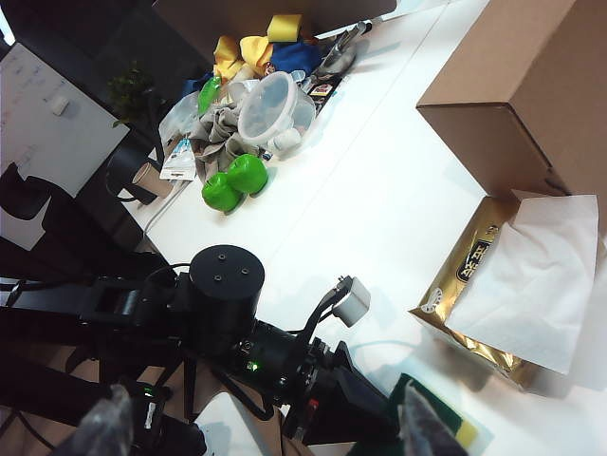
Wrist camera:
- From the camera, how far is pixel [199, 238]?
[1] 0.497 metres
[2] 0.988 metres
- [2] 0.988 metres
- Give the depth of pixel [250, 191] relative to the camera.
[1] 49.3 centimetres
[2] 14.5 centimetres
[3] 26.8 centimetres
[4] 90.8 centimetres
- [4] 90.8 centimetres
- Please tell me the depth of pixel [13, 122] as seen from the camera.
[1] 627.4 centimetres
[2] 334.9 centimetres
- [2] 334.9 centimetres
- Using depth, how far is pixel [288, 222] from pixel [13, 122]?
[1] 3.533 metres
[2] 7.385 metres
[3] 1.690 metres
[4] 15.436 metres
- [1] 3.533 metres
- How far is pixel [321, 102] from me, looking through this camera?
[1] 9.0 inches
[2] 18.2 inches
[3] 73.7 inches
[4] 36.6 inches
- [4] 36.6 inches
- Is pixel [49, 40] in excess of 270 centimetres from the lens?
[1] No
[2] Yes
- [2] Yes
